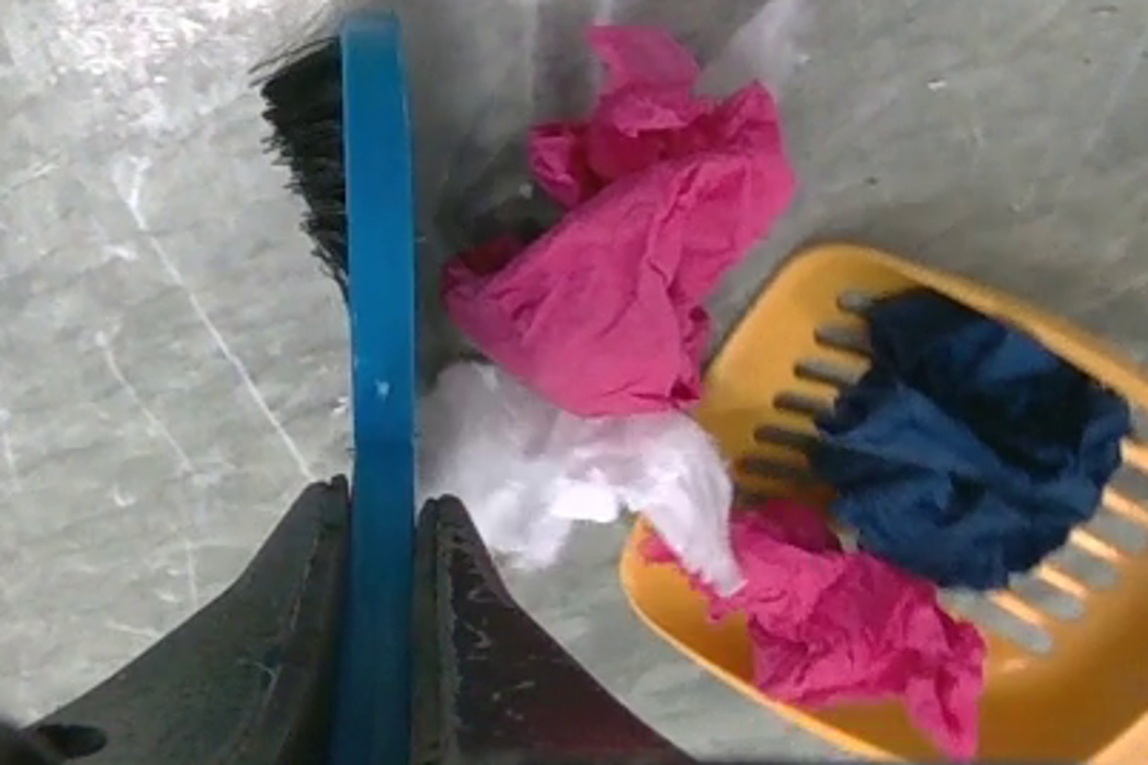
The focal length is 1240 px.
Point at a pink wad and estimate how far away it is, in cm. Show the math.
Pixel: (663, 175)
Opposite edges: (537, 390), (715, 100)
Apparent size = √((715 − 537)² + (390 − 100)²) = 340 px
True size ≈ 5.4 cm
Depth = focal length × true size / apparent size = 1240 × 5.4 / 340 = 19.7 cm
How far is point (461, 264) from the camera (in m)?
0.219
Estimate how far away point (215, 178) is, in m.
0.218
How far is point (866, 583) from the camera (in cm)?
24.1
